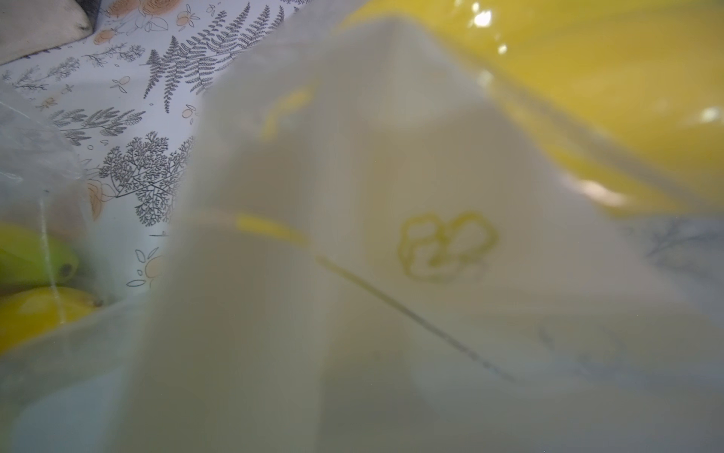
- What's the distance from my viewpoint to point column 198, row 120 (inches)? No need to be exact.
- 7 in or so.
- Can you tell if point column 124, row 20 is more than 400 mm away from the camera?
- No.
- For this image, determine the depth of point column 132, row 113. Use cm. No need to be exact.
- About 19 cm.
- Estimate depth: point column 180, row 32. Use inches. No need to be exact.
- Close to 9 in.
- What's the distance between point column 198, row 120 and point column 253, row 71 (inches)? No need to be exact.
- They're about 2 in apart.
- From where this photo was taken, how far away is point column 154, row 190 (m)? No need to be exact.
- That's 0.17 m.
